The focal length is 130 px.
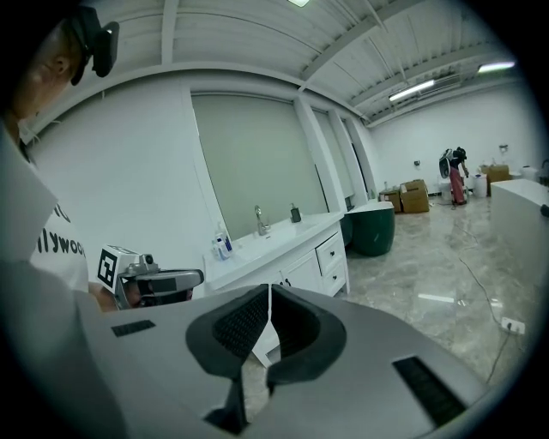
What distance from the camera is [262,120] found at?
137.3 centimetres

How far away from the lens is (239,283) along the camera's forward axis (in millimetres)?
549

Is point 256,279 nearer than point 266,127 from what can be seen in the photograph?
Yes

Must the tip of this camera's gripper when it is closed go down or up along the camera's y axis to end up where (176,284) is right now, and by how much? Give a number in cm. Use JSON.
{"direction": "down", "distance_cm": 3.9}

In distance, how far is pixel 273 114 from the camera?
4.795 ft

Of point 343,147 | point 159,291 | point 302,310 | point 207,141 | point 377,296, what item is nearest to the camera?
point 302,310

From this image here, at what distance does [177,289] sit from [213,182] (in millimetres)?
1141

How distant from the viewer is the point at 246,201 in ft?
4.146

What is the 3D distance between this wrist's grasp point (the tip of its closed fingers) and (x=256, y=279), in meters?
0.542

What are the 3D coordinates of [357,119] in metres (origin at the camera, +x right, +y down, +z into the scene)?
(2.183, -2.610, 2.458)

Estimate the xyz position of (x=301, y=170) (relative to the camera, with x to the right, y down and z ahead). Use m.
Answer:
(0.392, -0.682, 1.642)

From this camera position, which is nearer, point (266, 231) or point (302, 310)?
point (302, 310)

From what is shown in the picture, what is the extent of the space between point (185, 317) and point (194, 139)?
1256 millimetres

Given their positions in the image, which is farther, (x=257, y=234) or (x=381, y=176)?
(x=381, y=176)

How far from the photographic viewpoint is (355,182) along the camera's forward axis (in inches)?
88.12

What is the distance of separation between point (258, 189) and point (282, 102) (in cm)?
152.9

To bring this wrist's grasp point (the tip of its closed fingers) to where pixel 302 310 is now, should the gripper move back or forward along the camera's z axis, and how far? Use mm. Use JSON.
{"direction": "back", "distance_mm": 36}

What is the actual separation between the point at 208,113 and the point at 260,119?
62.5cm

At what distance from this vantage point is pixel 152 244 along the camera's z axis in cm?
71.5

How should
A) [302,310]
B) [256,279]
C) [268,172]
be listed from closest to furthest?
1. [302,310]
2. [256,279]
3. [268,172]

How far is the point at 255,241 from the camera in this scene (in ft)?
3.296

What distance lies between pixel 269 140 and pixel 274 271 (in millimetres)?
1460

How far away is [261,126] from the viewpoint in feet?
4.478

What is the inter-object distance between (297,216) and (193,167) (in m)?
0.981

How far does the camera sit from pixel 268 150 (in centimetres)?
139.6

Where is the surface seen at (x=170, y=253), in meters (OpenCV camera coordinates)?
(-0.731, 0.232, 0.776)

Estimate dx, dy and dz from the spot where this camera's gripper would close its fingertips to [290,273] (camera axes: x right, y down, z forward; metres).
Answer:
(0.109, 0.244, 0.587)
